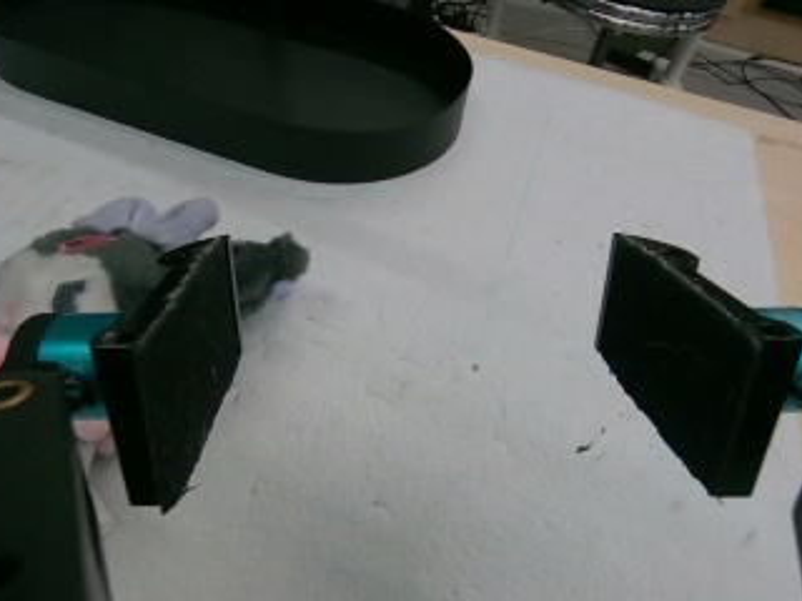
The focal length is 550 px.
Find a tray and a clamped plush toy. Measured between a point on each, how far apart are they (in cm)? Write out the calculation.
Tray: at (312, 88), depth: about 32.6 cm
Clamped plush toy: at (86, 269), depth: about 14.6 cm
Gap in the image plane: about 12.5 cm
Depth gap = 32.6 - 14.6 = 18.0 cm
Distance = sqrt(gap in the image plane^2 + depth gap^2) = sqrt(12.5^2 + 18.0^2) = 21.9 cm
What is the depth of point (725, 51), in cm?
209.4
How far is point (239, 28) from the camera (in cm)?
36.8
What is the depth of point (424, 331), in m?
0.213
